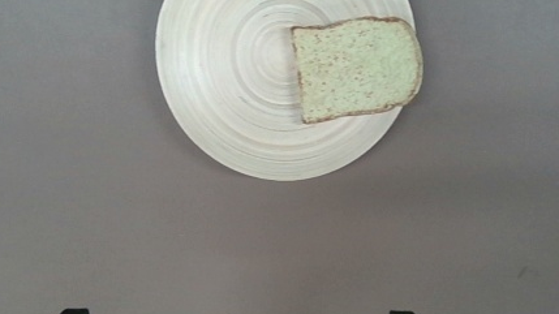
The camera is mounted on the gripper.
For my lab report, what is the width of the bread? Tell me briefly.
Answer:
About 143 millimeters across.
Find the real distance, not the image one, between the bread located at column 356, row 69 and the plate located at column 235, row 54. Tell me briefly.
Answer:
approx 148 millimeters
